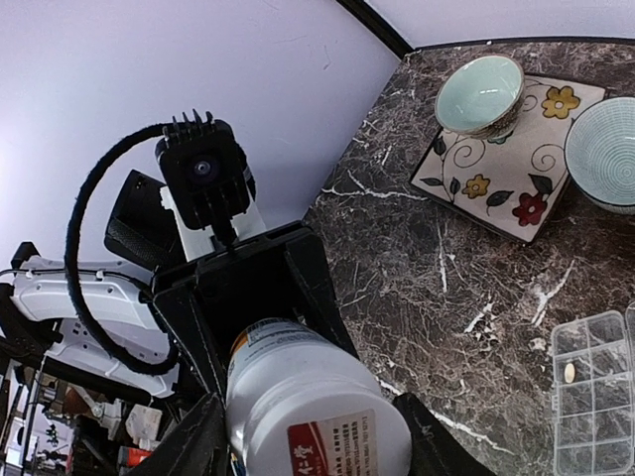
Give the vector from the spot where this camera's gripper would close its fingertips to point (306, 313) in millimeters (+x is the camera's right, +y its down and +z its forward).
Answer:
(-1, -16, 67)

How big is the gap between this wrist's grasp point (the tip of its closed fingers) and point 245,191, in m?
0.106

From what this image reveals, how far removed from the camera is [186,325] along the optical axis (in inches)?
5.83

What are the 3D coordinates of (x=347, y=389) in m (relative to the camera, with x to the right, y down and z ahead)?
(0.009, 0.033, 0.070)

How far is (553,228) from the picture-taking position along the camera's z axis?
0.890 feet

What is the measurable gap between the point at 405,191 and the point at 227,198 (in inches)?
14.08

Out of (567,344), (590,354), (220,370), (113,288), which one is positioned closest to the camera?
(220,370)

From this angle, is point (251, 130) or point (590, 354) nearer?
point (590, 354)

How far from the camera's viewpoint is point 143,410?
81.5 centimetres

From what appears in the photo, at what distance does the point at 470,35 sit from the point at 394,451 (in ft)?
2.109

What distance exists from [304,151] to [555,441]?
0.623 m

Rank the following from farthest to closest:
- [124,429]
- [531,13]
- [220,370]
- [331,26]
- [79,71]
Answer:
[124,429] > [331,26] > [79,71] > [531,13] > [220,370]

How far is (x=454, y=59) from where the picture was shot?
0.490 m

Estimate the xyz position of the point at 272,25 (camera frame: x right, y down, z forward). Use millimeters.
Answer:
(-68, -409, 563)

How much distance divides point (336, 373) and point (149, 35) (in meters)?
0.633

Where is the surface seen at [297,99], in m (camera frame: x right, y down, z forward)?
(-0.021, -0.273, 0.631)

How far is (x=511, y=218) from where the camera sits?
301 mm

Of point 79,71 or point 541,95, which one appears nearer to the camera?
point 541,95

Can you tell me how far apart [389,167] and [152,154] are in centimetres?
41.2

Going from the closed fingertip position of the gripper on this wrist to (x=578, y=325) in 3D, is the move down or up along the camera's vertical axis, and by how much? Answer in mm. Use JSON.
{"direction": "down", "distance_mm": 21}

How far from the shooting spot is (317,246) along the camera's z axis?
17.9 centimetres

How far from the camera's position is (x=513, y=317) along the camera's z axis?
27.3 cm

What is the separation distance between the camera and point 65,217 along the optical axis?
524 mm

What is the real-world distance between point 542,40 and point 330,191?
1.476ft

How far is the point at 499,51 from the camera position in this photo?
0.410 metres

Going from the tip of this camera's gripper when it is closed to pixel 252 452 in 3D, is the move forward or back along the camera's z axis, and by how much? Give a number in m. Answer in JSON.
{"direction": "back", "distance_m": 0.030}

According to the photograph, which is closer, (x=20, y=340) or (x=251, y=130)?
(x=20, y=340)
